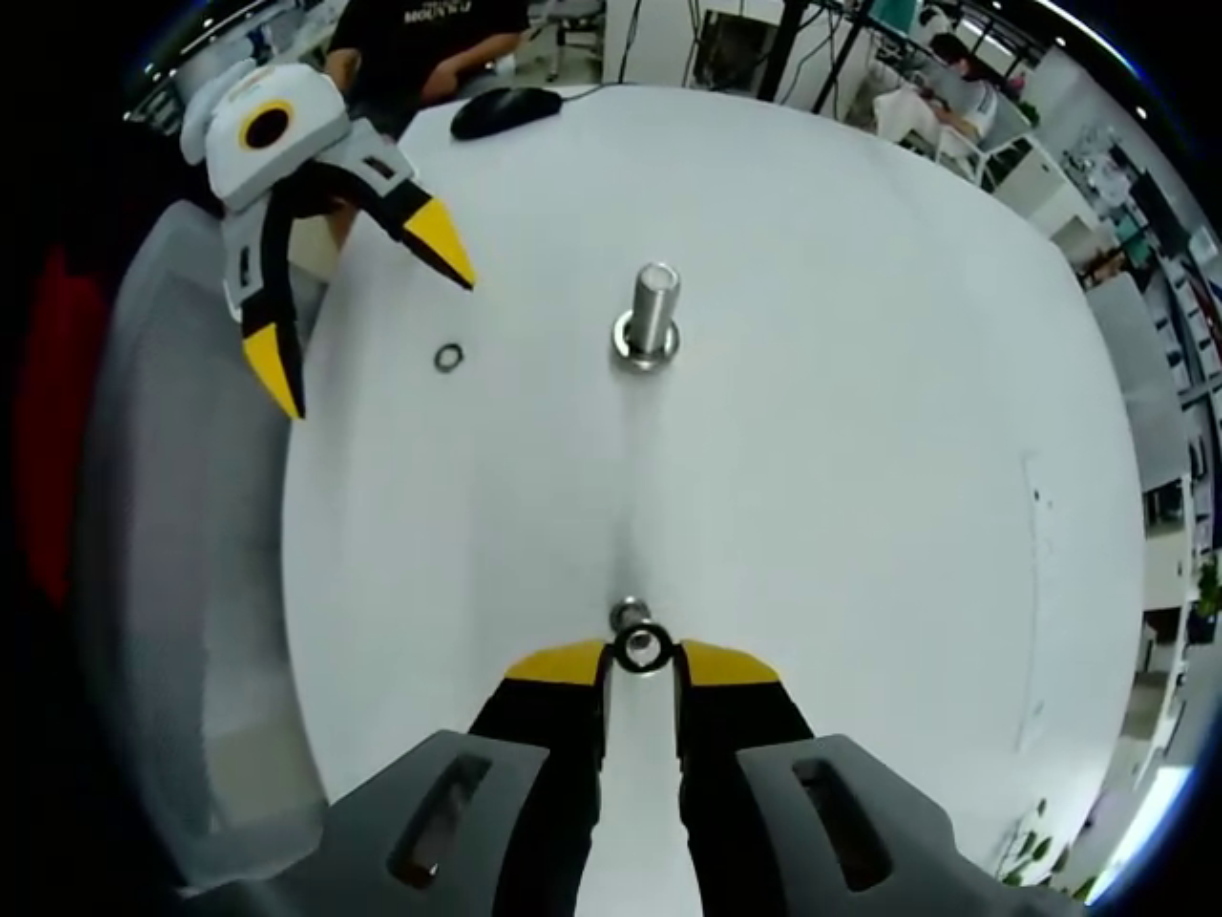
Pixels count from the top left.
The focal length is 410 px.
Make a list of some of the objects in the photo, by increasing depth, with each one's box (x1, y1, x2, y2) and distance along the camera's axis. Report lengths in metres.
1. silver metal bolt: [609, 596, 651, 634]; 0.188 m
2. silver metal bolt: [613, 262, 682, 373]; 0.190 m

